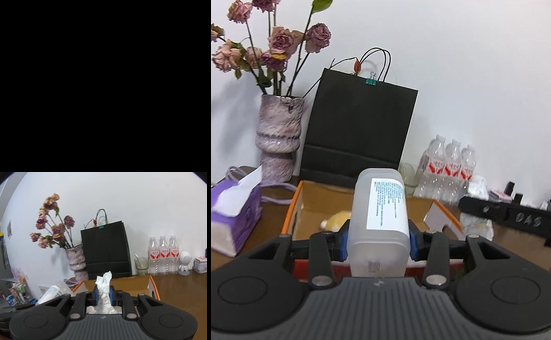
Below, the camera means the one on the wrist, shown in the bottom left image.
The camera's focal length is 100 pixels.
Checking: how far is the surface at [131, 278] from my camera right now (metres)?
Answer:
0.402 m
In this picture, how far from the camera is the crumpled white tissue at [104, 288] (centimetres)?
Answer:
12.4 cm
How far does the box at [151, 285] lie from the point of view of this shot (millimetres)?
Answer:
335 mm
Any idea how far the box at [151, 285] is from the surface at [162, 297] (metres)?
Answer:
0.072 m
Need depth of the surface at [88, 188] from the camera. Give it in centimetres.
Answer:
49.0 cm
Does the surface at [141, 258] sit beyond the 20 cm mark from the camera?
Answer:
Yep
